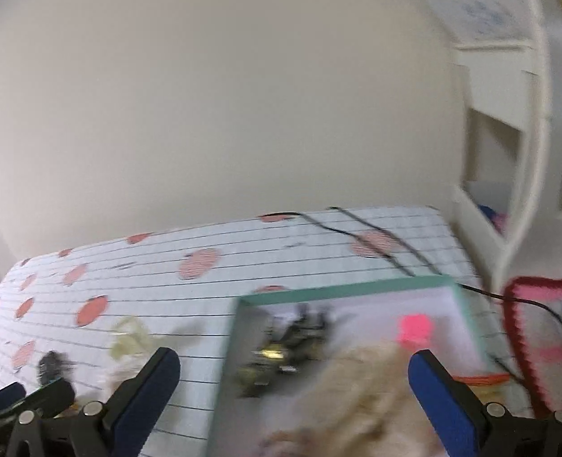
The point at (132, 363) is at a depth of 0.251 metres.
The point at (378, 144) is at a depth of 0.456 metres.
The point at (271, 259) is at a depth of 0.376 metres.
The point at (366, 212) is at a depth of 0.432 metres.
